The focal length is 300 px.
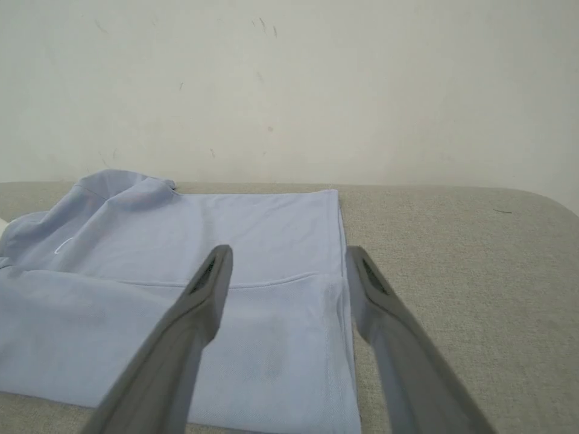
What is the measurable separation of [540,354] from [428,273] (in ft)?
0.320

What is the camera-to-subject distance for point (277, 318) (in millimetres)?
244

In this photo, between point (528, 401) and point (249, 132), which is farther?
point (249, 132)

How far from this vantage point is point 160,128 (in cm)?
59.3

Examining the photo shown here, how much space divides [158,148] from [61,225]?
0.297 meters

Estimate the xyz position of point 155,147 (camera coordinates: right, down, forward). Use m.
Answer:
(-0.283, -0.145, 0.623)

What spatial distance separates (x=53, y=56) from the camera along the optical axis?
1.744 feet

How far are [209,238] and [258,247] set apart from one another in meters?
0.060

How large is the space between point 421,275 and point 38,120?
80.2 centimetres

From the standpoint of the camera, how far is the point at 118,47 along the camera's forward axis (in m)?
0.505

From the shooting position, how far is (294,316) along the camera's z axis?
24.5cm

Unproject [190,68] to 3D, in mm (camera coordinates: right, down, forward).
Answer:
(-171, -258, 510)

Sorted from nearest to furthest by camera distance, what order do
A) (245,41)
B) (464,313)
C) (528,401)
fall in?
1. (528,401)
2. (464,313)
3. (245,41)

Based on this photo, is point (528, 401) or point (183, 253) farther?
point (183, 253)

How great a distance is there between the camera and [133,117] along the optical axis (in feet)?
1.928

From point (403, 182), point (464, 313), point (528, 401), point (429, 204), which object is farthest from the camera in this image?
point (403, 182)

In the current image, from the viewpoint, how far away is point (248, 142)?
0.579m

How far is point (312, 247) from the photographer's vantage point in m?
0.313

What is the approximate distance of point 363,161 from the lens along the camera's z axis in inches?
22.24

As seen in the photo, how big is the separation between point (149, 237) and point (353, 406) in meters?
0.272

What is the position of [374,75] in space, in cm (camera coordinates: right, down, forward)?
(13.5, -22.7, 47.1)

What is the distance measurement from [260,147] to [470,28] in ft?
1.259

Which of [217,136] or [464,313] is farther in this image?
[217,136]
